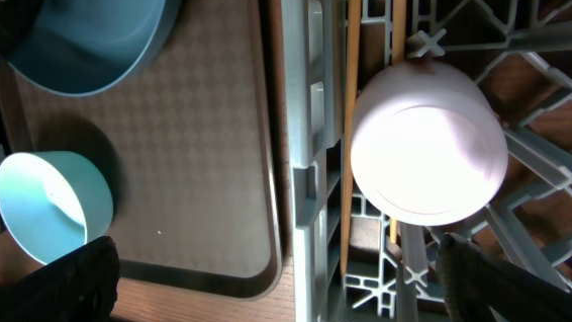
> Could you estimate how far the cup @ (52, 188) is from the camera (centimeters)?
35.9cm
> Is 3cm more than the distance from the fingertips to the white bowl @ (431, 155)? (Y/N)
N
> What's the lateral misalignment of the cup @ (52, 188) relative to the jaws (centimeters)?
24.2cm left
